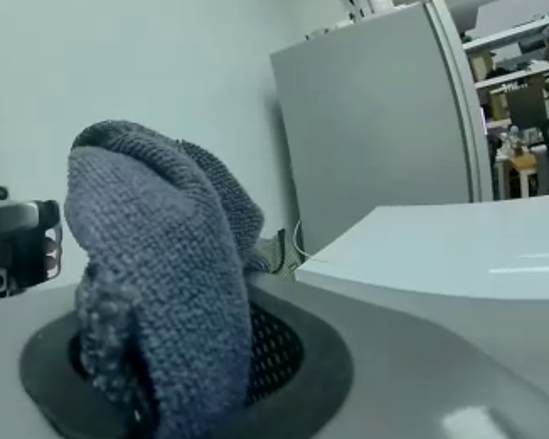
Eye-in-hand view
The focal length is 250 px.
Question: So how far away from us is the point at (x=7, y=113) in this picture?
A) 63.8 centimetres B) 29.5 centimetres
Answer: B

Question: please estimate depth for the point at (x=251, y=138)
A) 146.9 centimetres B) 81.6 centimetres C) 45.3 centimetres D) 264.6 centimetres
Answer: B

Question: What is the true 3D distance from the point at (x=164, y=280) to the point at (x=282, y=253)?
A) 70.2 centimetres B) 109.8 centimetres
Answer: A

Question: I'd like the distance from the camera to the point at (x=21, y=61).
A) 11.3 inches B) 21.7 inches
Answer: A

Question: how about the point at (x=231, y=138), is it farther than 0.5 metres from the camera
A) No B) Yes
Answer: B

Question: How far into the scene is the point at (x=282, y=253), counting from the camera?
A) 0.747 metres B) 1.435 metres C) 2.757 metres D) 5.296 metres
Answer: A

